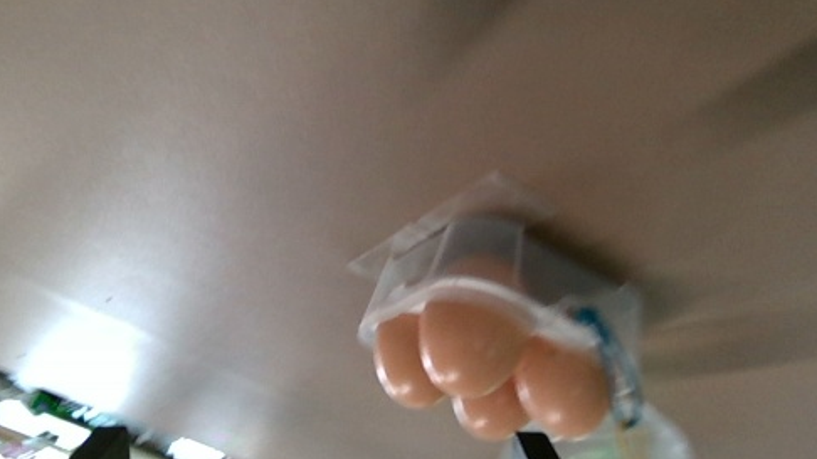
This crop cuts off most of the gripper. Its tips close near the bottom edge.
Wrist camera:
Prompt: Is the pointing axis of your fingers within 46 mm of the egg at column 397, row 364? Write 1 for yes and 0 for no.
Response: 1

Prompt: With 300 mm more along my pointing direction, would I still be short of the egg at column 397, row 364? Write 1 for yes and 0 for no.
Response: 0

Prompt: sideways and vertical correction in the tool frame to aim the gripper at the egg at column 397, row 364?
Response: right 24 mm, down 21 mm

